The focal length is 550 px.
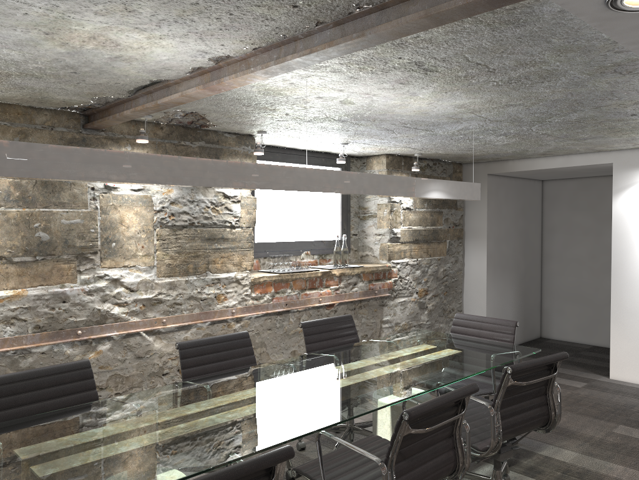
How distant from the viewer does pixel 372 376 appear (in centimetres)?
279

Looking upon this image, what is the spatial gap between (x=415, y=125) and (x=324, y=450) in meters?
2.26

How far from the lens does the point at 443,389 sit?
339 centimetres

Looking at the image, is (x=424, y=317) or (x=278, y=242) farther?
(x=424, y=317)

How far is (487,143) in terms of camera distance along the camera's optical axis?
469 centimetres

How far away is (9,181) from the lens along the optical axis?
3093 mm

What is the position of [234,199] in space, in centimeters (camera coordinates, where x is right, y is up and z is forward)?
(-64, 30, 413)

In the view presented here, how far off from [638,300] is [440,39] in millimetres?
4115

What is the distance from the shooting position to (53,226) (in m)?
3.25

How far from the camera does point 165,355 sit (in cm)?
379

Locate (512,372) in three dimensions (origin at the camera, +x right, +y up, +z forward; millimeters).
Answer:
(864, -592, 2483)

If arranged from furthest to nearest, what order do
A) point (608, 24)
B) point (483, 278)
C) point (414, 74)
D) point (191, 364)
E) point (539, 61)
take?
1. point (483, 278)
2. point (191, 364)
3. point (414, 74)
4. point (539, 61)
5. point (608, 24)

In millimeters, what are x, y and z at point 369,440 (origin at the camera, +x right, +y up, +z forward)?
(233, -931, 2568)

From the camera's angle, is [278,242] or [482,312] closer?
[278,242]

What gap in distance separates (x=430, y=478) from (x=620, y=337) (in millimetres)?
3834

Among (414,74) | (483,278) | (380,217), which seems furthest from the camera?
(483,278)

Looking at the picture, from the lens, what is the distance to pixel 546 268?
704 cm

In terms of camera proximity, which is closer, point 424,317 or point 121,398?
point 121,398

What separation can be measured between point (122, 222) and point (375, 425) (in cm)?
200

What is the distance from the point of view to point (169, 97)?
2.60 meters

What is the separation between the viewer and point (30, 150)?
1.76m

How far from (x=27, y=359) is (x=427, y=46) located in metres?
2.74

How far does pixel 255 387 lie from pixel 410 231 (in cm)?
333
